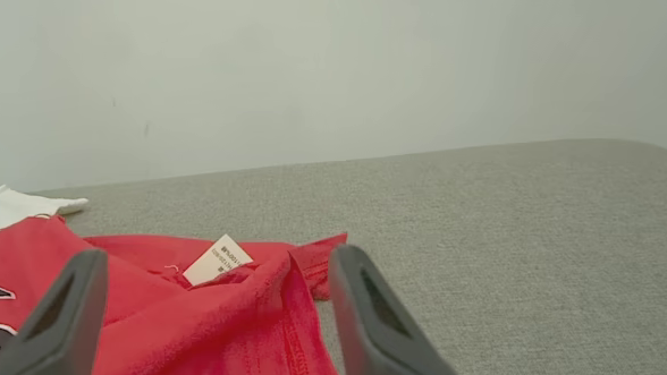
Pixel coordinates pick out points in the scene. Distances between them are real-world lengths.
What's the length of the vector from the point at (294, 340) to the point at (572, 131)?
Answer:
~57 centimetres.
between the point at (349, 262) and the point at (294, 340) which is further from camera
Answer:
The point at (294, 340).
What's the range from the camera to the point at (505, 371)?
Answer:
~26 centimetres.
